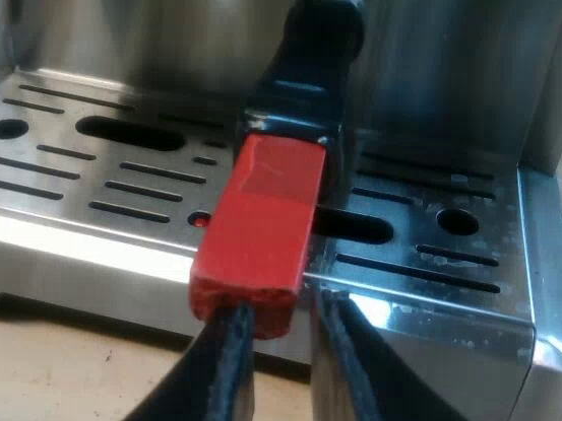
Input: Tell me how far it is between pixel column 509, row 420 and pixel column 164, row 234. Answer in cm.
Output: 15.4 centimetres
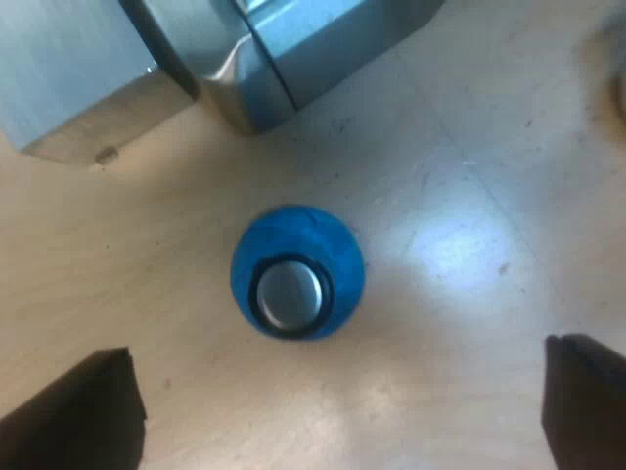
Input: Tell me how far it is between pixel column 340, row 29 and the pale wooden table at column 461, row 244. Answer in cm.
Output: 9.4 centimetres
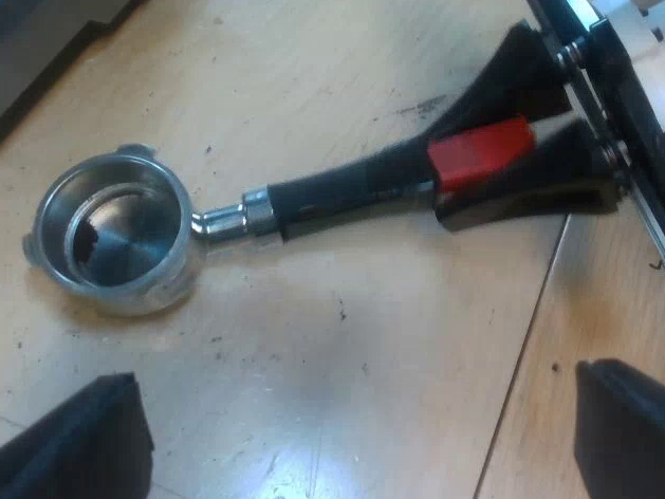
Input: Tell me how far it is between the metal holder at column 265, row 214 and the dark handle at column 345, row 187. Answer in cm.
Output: 3.5 centimetres
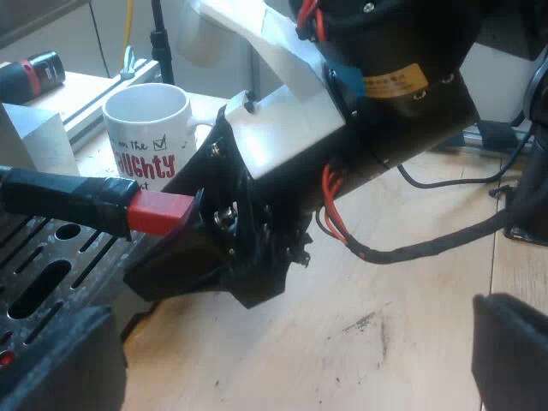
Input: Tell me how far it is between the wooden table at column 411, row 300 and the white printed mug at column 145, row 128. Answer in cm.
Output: 27.3 centimetres
